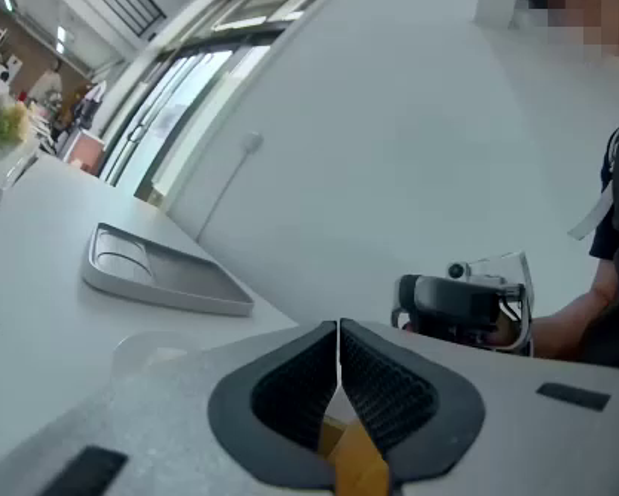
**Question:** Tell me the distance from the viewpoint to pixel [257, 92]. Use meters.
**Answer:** 1.038 meters

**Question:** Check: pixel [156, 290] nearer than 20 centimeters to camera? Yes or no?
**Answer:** No

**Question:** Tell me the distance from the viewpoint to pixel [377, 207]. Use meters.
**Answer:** 0.715 meters

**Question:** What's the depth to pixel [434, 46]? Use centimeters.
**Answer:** 69.5 centimeters

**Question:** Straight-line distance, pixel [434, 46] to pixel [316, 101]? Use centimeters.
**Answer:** 64.2 centimeters

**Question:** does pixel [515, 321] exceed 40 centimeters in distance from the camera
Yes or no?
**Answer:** No

